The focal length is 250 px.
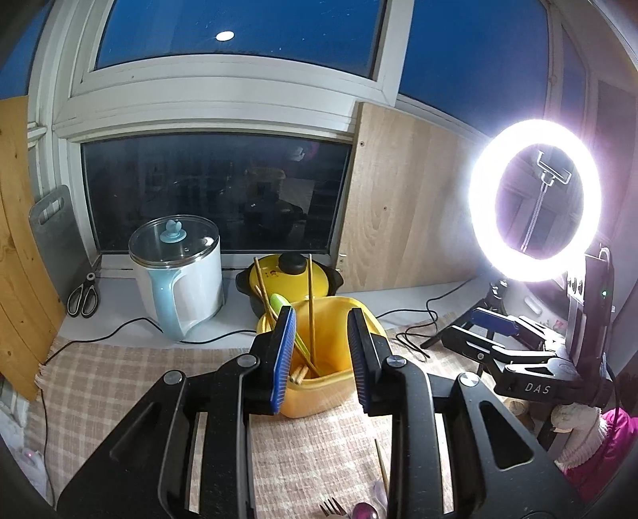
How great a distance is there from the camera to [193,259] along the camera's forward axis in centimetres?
33.4

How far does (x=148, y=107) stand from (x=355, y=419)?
612 millimetres

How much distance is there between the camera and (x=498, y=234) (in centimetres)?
30.6

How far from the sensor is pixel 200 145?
16.58 inches

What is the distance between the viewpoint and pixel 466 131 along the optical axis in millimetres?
556

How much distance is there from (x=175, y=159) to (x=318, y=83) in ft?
1.053

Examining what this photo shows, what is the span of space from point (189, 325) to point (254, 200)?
0.985 feet

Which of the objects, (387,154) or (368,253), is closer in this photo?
(387,154)

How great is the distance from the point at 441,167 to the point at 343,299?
1.310 feet

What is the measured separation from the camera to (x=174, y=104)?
0.312 metres

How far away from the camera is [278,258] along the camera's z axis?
431mm

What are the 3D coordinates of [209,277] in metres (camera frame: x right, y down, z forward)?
(-0.182, 0.040, 0.374)

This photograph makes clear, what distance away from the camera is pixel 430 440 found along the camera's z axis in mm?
43

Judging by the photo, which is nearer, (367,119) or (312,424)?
(312,424)

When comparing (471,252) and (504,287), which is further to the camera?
(471,252)

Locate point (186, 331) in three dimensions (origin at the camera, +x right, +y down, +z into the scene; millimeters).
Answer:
(-226, 134, 359)

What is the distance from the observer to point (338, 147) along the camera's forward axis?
20.08 inches

